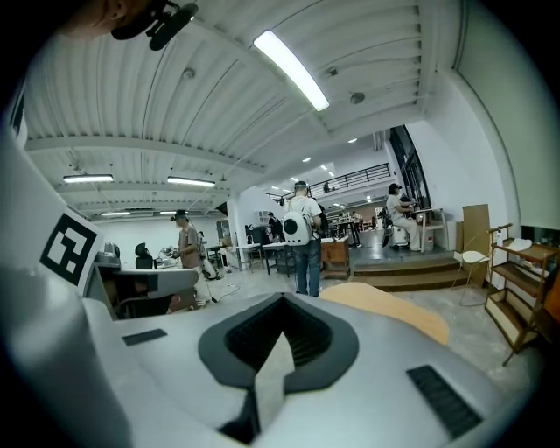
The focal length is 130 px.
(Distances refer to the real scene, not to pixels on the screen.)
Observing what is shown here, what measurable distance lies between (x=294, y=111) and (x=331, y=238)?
7.645 ft

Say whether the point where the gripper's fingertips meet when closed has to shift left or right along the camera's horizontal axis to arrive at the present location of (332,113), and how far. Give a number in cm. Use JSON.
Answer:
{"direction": "right", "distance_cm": 88.6}

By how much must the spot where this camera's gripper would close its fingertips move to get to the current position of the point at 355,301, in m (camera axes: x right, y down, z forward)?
(0.561, 0.521, 0.737)

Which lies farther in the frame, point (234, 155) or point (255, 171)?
point (255, 171)

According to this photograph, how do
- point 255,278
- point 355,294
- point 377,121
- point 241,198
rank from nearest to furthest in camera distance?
point 355,294
point 377,121
point 255,278
point 241,198

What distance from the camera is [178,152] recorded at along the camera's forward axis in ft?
6.020

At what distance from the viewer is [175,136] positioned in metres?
1.605

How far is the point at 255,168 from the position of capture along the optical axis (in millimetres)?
3286

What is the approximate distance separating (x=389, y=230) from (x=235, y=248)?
4172 mm

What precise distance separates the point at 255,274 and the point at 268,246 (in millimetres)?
952

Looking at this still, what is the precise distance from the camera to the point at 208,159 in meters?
2.310

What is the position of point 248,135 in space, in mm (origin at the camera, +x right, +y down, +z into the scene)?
(-635, -1679, 2139)

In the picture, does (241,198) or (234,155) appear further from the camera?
(241,198)

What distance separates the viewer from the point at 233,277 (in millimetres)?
3360

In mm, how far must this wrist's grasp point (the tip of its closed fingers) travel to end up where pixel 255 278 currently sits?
3362

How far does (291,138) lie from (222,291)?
350.6 centimetres

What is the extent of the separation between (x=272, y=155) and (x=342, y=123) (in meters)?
1.706

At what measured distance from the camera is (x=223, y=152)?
2.494 metres

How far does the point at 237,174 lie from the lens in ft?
11.853

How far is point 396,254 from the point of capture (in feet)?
6.832

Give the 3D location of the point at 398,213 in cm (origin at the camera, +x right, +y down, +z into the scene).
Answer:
(235.5, -23.4, 216.8)

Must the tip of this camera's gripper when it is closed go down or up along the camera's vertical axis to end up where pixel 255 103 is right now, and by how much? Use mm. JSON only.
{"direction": "up", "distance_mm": 1797}

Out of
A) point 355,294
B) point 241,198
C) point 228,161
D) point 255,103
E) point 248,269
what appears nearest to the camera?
point 355,294

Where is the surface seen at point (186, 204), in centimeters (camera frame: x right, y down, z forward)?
(-396.1, -87.8, 476.4)

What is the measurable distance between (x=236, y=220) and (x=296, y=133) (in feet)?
10.660

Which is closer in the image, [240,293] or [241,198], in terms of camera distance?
[240,293]

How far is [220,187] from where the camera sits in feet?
13.930
